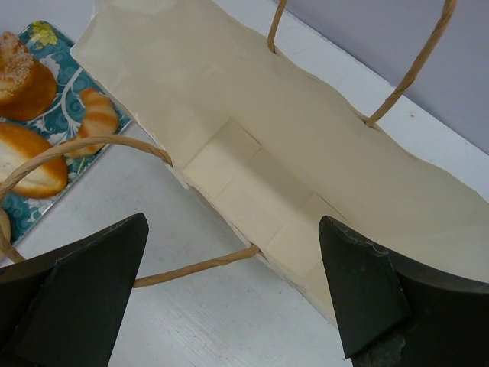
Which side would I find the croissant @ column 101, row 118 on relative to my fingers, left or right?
Left
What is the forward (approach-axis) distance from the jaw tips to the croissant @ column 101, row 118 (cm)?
28.7 centimetres
